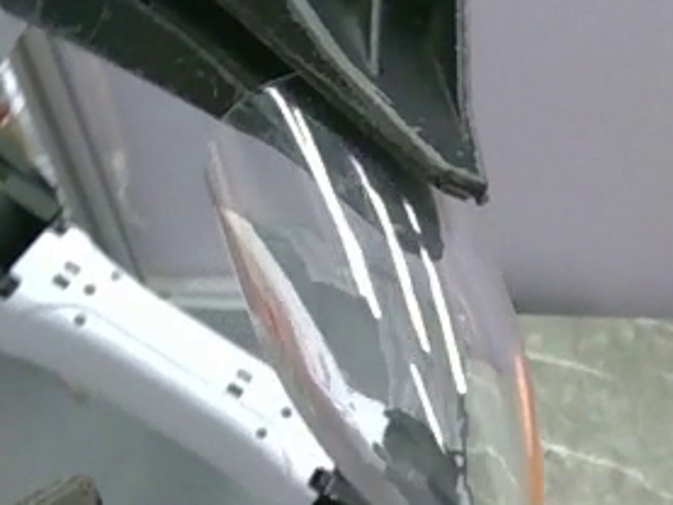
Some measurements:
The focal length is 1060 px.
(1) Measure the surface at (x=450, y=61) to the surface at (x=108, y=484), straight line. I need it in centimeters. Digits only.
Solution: 57.7
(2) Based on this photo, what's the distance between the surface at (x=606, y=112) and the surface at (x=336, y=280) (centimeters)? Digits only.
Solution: 57.0
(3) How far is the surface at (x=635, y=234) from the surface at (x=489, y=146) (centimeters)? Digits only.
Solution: 13.6
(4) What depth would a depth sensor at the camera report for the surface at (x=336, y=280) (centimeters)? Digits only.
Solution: 21.3
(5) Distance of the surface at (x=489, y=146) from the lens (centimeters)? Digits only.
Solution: 77.8
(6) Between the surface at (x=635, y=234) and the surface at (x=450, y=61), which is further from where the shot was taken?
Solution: surface at (x=635, y=234)
